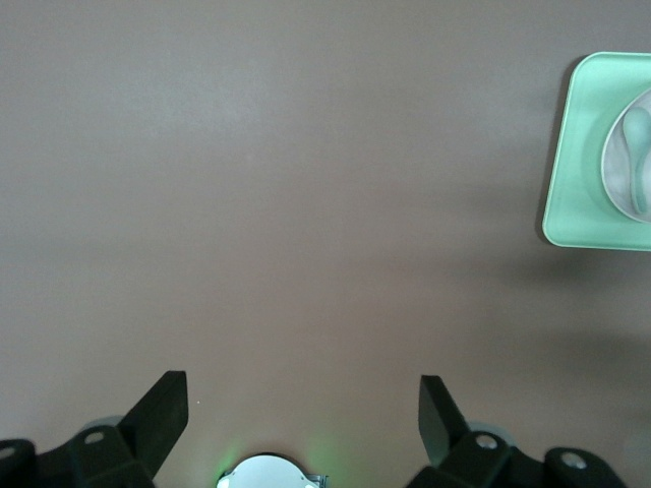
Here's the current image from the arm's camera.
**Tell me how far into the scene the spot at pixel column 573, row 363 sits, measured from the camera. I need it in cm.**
Approx. 64.0 centimeters

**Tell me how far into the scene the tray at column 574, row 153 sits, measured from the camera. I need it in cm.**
Approx. 55.5 centimeters

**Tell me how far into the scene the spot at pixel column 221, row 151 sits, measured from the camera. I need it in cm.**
Approx. 57.4 centimeters

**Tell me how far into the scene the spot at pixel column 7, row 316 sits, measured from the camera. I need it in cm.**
Approx. 65.0 centimeters

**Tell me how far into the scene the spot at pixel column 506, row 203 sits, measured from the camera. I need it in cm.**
Approx. 58.0 centimeters

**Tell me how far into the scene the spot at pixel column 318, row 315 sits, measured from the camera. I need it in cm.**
Approx. 63.3 centimeters

